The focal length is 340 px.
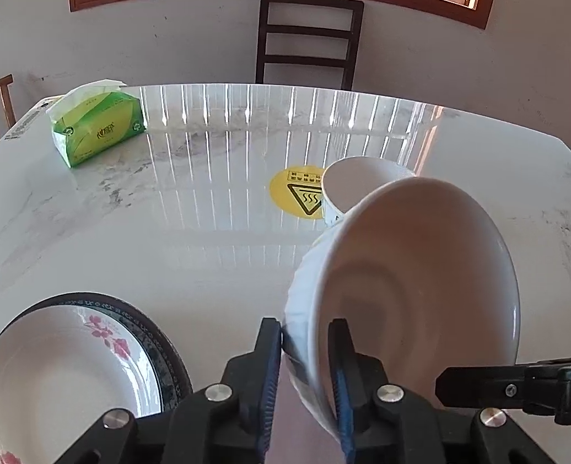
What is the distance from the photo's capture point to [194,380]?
0.239m

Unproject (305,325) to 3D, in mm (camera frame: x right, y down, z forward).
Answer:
(6, 28, 98)

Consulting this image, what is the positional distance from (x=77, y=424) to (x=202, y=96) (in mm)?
555

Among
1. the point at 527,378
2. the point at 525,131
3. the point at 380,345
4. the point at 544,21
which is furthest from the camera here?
the point at 544,21

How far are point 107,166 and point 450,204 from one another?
43.4cm

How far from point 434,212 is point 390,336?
0.218 ft

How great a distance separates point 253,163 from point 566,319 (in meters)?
0.445

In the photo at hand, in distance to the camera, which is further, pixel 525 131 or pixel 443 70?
pixel 443 70

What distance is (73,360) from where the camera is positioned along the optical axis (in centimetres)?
21.7

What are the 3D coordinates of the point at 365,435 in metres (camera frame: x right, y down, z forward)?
(0.018, 0.047, 0.066)

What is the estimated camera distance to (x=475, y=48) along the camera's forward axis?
40.70 inches

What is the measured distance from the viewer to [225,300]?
0.292 metres

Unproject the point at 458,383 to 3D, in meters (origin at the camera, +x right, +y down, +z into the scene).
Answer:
(0.075, 0.066, 0.123)

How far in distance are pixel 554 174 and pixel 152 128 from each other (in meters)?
0.751

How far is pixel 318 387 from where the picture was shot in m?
0.092

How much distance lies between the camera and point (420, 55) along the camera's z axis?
1078 mm

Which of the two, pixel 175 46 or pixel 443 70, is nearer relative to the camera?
pixel 175 46

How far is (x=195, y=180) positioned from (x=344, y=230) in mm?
332

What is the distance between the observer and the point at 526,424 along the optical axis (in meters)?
0.209

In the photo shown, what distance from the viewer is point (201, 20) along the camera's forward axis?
3.153ft

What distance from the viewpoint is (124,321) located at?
0.773ft

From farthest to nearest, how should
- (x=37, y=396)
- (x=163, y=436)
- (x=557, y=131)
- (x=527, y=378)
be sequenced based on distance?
(x=557, y=131), (x=37, y=396), (x=527, y=378), (x=163, y=436)

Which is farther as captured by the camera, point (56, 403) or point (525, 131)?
point (525, 131)
